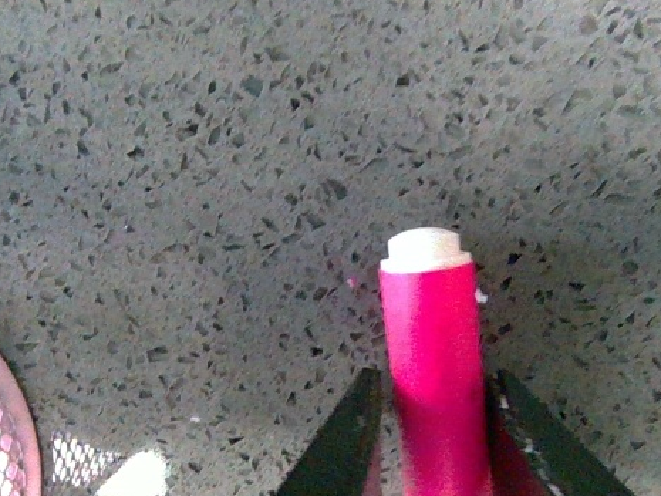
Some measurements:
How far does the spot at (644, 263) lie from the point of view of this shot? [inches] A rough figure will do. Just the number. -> 4
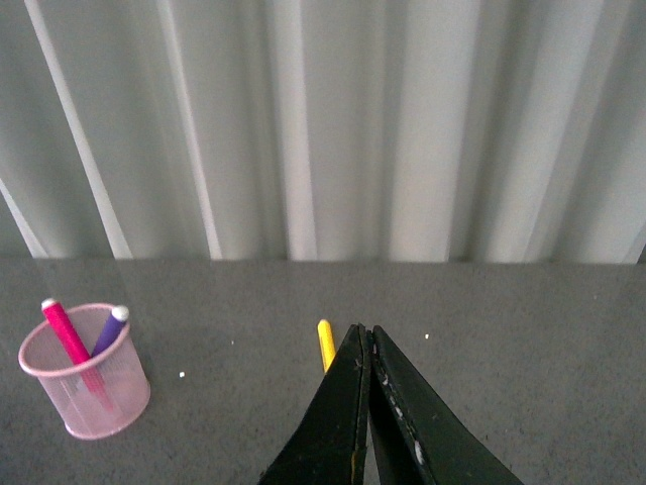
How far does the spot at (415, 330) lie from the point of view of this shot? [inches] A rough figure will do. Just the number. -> 20
